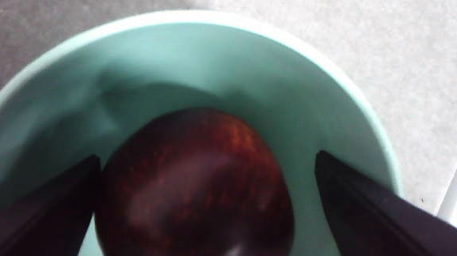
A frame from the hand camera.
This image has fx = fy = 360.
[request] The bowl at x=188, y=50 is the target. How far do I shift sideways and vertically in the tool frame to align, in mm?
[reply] Move 8 mm to the left and 36 mm up.
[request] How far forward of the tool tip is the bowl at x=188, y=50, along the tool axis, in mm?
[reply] Around 14 mm to go.
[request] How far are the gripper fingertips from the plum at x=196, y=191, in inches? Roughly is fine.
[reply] 1 in, roughly.
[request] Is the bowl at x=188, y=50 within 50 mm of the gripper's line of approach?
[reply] Yes.
